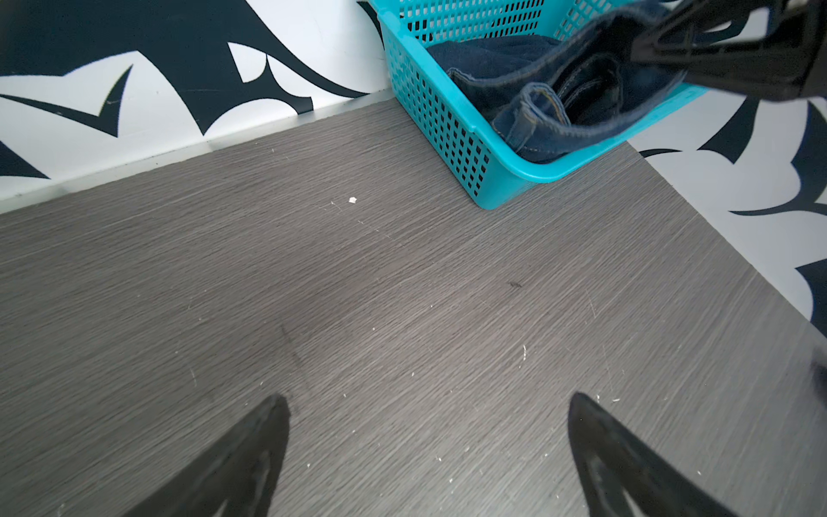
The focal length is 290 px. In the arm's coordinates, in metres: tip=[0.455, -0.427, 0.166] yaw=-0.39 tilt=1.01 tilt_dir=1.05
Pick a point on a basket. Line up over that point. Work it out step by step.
Basket: pixel (495, 175)
Where the gripper would land: (383, 421)
Gap right in the picture: about 0.081 m
Gap up in the picture: about 0.176 m
Picture right, in the arm's axes = (cos(yaw), sin(yaw)) = (cos(-0.39), sin(-0.39)) = (0.925, -0.380)
Picture up, in the arm's axes = (-sin(yaw), cos(yaw)) = (0.380, 0.925)
Move = gap right * picture right + gap up * picture up = 0.081 * (0.925, -0.380) + 0.176 * (0.380, 0.925) = (0.142, 0.132) m
Goal = tip + move = (0.455, -0.427) + (0.142, 0.132) = (0.597, -0.295) m
Length of the move = sqrt(0.142^2 + 0.132^2) = 0.194 m
Lined up before the move (within 0.02 m)? 0.194 >= 0.02, so no
